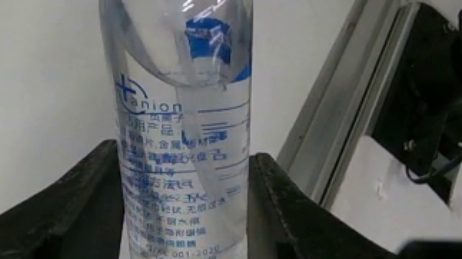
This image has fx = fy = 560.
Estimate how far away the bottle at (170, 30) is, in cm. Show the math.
True size ≈ 3.1 cm
Endpoints: (100, 30), (252, 30)
Apparent size = 252 − 100 = 152 px
Depth = focal length × true size / apparent size = 560 × 3.1 / 152 = 11.4 cm
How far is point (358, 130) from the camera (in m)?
0.538
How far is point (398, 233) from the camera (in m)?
0.515
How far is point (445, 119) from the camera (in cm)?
57.8
